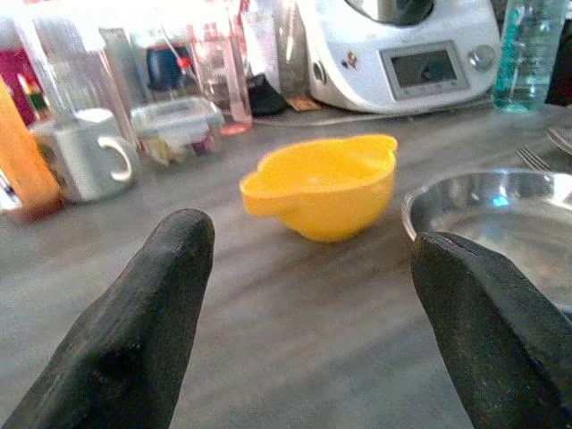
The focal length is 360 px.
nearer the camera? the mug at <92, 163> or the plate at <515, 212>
plate
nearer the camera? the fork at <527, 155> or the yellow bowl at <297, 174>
yellow bowl
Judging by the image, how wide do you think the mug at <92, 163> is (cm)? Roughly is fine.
8
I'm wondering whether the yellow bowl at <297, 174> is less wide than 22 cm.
Yes.
